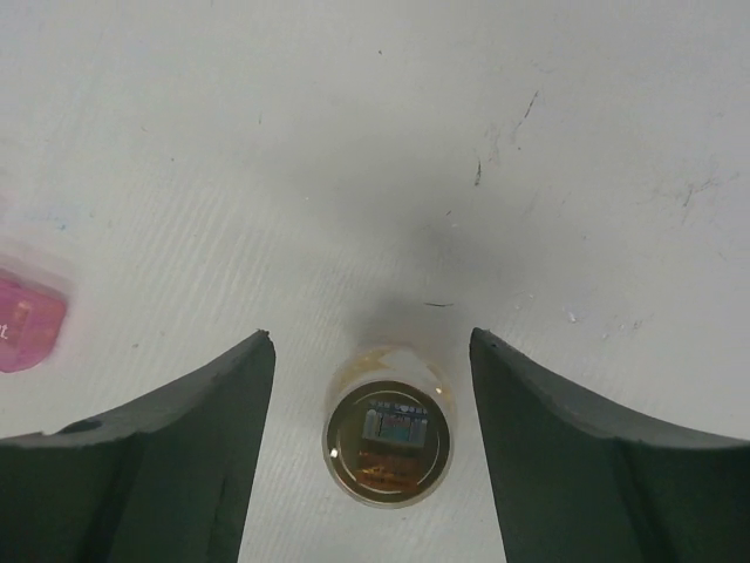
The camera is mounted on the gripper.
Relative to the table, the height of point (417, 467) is 9.0 cm.
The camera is 23.4 cm above the table.
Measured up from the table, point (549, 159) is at 0.0 cm.
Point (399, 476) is 9.1 cm above the table.
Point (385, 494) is 9.1 cm above the table.
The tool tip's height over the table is 8.4 cm.
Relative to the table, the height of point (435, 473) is 9.0 cm.
